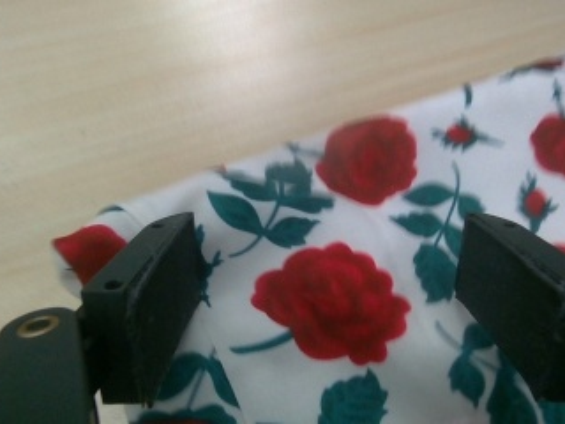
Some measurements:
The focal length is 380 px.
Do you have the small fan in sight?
no
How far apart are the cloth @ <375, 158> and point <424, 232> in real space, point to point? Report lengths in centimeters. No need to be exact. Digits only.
3
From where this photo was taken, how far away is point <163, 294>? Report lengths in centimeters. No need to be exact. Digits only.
8
